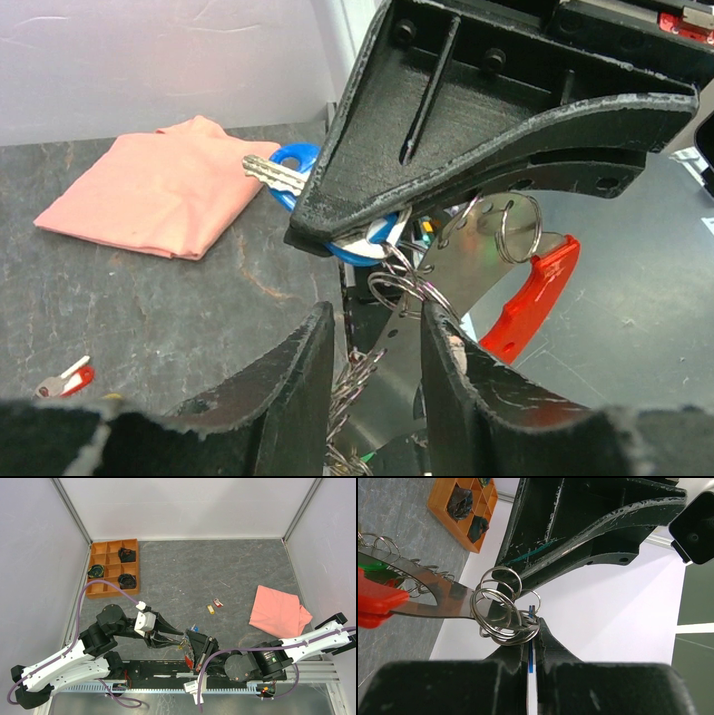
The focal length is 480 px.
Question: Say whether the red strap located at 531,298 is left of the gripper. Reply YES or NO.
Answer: NO.

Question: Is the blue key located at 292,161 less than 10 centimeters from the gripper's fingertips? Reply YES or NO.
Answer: YES.

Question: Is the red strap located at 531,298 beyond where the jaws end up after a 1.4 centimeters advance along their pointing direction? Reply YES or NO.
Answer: YES.

